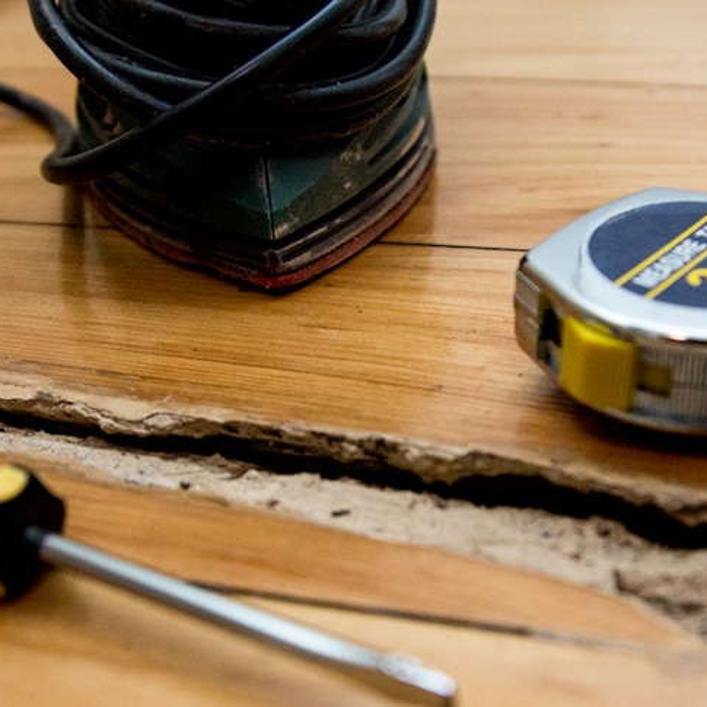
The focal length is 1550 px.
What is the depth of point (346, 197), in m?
0.328
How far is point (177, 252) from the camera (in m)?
0.332
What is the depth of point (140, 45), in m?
0.319
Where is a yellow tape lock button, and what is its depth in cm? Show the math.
Location: (596, 366)
Endpoints: (564, 318), (627, 408)
Size in pixels = sqrt((627 - 564)**2 + (408 - 318)**2) = 110 px
Real size ~ 1.9 cm
Depth = focal length * real size / size in pixels = 1550 * 1.9 / 110 = 26.8 cm
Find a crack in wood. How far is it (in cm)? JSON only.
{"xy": [502, 487], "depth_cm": 27.3}
